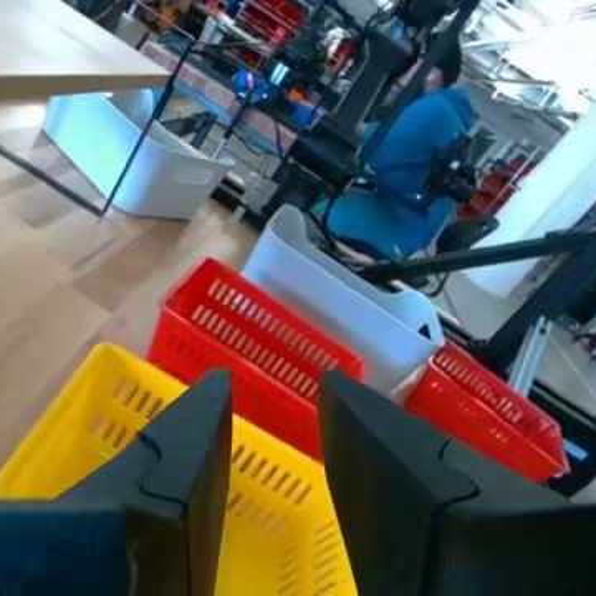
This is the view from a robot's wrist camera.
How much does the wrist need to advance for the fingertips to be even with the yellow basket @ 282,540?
Close to 13.2cm.
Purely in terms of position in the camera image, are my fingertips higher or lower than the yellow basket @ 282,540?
In the camera image, the fingertips appear higher than the yellow basket @ 282,540.
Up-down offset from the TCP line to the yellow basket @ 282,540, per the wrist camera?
I'd say 16.4cm down.
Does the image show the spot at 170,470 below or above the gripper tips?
The spot at 170,470 appears below the gripper tips in the image.
